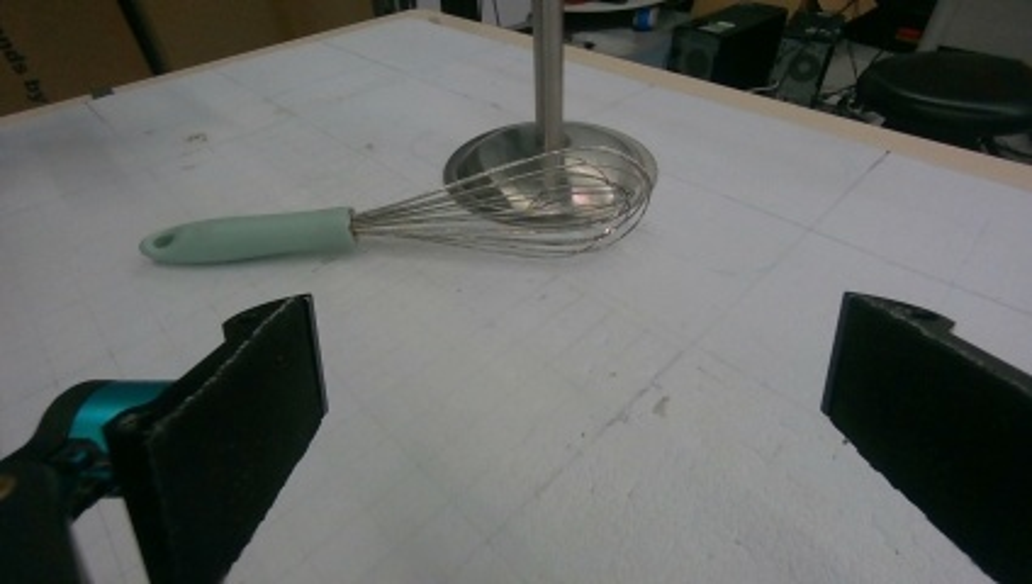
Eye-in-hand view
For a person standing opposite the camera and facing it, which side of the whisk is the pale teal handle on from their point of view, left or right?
right
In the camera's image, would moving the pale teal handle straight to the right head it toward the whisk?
yes
